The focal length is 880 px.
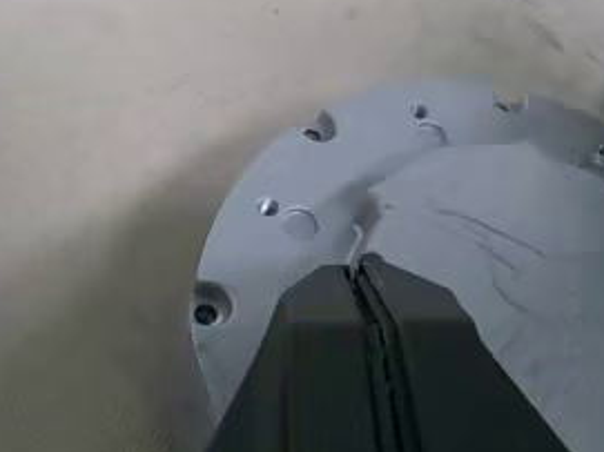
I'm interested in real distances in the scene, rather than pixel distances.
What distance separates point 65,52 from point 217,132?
32 millimetres

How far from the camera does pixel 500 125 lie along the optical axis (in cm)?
13.7

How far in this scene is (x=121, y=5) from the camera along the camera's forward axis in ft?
0.57

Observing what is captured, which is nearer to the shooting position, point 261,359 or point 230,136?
point 261,359

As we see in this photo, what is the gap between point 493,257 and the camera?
0.402 ft

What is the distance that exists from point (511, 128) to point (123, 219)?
2.56 inches

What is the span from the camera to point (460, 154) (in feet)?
0.43

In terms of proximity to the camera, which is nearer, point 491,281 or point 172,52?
point 491,281

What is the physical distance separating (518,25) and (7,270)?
0.436 ft

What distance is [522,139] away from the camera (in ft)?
0.45

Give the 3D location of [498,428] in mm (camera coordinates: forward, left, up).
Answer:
(66, -15, -15)

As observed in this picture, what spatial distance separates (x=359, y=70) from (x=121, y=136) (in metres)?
0.06

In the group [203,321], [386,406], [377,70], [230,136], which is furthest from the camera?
[377,70]

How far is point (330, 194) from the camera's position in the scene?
12.4cm

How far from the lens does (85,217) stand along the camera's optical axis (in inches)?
5.77

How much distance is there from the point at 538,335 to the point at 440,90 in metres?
0.04

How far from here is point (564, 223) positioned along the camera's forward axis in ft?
0.42

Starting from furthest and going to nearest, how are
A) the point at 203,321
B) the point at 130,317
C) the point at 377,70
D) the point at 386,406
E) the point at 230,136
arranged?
the point at 377,70
the point at 230,136
the point at 130,317
the point at 203,321
the point at 386,406

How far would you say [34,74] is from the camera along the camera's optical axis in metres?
0.16

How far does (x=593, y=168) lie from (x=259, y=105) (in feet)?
0.21

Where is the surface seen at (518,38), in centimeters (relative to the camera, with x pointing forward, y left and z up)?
(20.7, -5.0, 4.4)

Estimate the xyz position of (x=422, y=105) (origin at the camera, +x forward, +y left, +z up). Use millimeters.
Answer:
(136, -18, 19)

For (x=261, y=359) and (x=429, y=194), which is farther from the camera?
(x=429, y=194)
